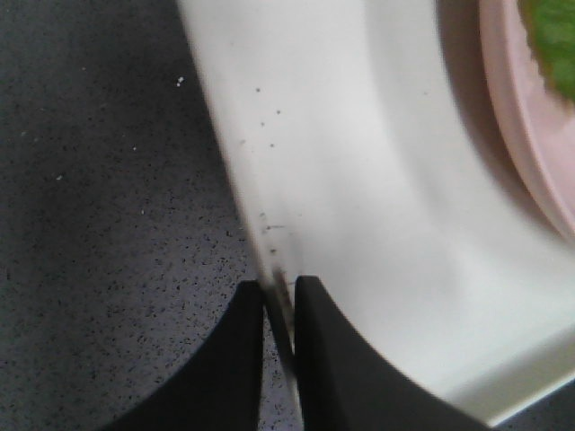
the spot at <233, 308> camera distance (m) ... 0.10
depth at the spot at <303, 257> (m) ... 0.14
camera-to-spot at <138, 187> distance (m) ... 0.30
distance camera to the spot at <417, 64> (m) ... 0.14
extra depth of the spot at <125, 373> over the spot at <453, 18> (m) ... 0.13
